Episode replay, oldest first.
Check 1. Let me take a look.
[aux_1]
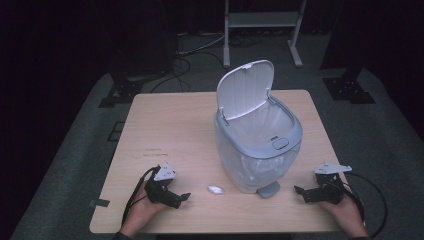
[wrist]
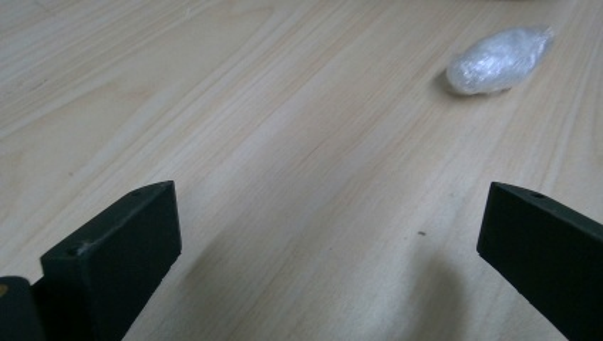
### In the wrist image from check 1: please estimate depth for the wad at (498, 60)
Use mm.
129 millimetres.

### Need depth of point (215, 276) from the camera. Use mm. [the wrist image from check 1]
103 millimetres.

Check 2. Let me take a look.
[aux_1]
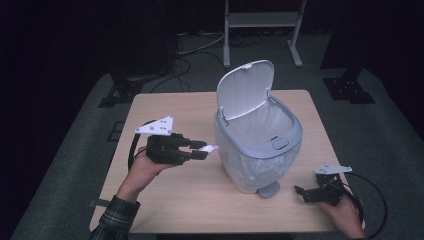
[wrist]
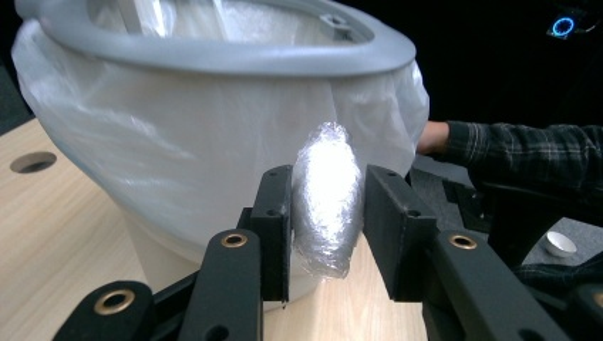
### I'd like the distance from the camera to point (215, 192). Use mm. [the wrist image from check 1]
116 millimetres.

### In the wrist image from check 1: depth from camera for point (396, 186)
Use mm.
119 millimetres.

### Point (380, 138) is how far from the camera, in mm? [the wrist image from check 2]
188 millimetres.

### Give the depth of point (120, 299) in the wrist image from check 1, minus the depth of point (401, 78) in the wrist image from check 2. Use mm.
-111 millimetres.

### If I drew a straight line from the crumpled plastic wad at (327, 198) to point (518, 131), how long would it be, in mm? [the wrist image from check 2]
485 millimetres.

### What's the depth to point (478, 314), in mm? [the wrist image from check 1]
99 millimetres.

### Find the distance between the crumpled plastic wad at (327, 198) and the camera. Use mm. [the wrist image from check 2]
95 millimetres.

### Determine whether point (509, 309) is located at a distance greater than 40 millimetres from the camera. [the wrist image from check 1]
Yes.

